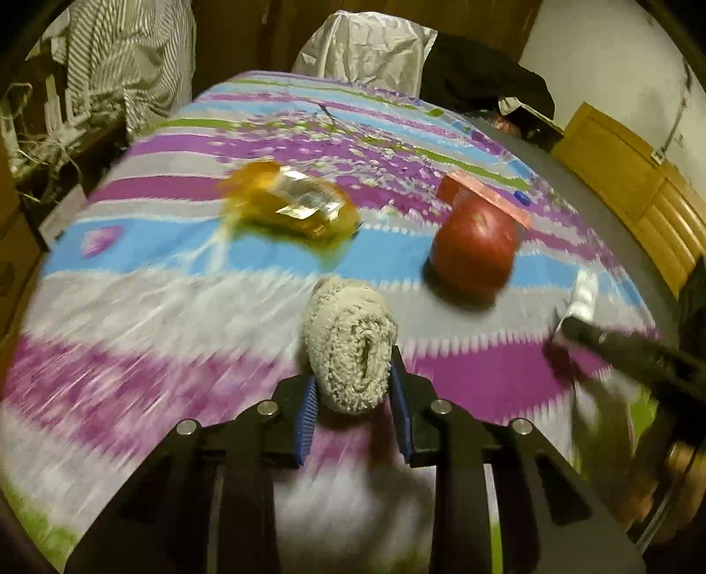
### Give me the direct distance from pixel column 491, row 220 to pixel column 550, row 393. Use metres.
0.136 m

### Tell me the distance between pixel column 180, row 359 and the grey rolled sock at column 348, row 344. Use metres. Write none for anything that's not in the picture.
0.089 m

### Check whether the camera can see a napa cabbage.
no

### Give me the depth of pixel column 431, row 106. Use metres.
0.780 m

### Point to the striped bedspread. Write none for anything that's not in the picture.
column 132, row 309

